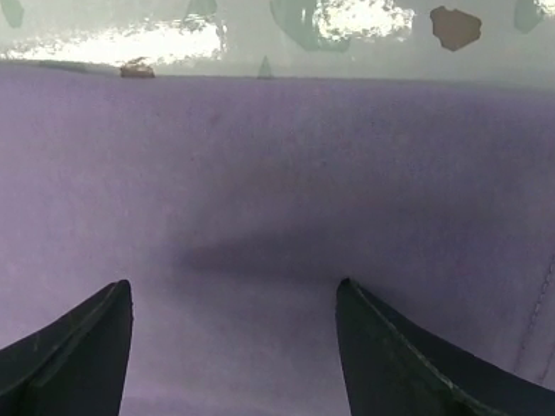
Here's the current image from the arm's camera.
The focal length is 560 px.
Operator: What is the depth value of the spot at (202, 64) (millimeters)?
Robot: approximately 143 millimeters
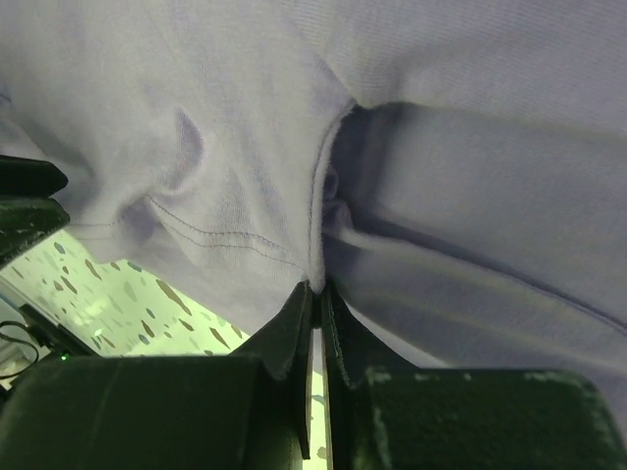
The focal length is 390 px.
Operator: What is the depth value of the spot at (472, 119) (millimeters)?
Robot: approximately 92 millimeters
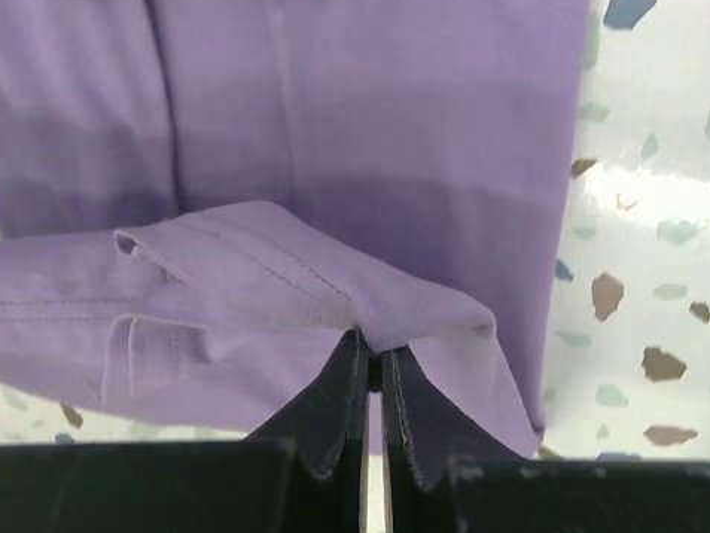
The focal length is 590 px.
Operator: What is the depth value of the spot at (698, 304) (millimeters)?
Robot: approximately 216 millimeters
